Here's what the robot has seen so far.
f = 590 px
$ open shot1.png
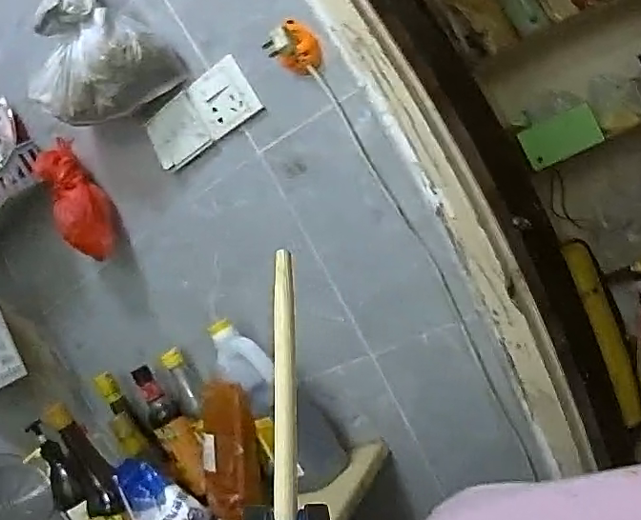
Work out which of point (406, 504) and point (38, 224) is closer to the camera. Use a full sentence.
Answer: In the depth comparison of point (406, 504) and point (38, 224), the closer one is point (406, 504).
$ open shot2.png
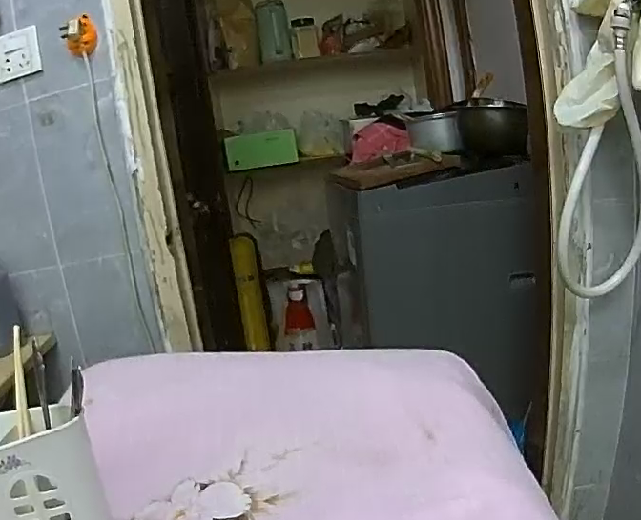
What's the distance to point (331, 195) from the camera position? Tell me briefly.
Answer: Measured from the camera, point (331, 195) is 1671 millimetres away.
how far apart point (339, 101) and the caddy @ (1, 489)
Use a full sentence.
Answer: The straight-line distance between point (339, 101) and the caddy @ (1, 489) is 2074 millimetres.
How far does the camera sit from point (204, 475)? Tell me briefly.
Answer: The image puts point (204, 475) at a depth of 491 millimetres.
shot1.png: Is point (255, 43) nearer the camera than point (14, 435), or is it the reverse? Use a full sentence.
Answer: Of point (255, 43) and point (14, 435), the lower depth value goes to point (255, 43).
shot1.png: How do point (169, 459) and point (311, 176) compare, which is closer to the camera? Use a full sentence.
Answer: Of point (169, 459) and point (311, 176), nearest the camera position is point (311, 176).
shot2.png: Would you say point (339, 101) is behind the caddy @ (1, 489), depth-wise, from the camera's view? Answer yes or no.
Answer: Yes
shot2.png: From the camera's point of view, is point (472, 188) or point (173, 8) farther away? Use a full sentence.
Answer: Measured from the camera, the farther of point (173, 8) and point (472, 188) is point (173, 8).
